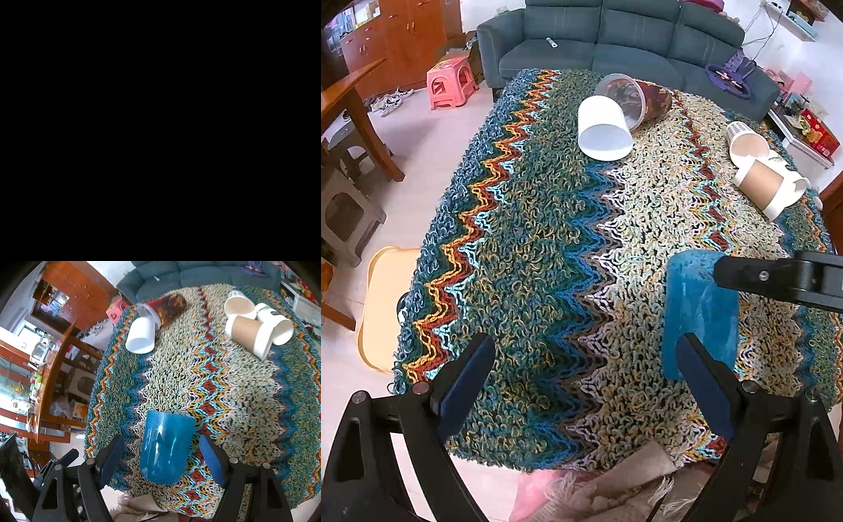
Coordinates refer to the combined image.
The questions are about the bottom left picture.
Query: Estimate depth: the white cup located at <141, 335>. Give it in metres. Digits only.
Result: 0.234
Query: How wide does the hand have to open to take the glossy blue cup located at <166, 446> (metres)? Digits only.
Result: 0.066
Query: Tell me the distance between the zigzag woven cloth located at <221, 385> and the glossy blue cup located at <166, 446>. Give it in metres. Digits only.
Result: 0.133
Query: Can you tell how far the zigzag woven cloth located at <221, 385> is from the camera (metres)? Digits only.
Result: 0.191
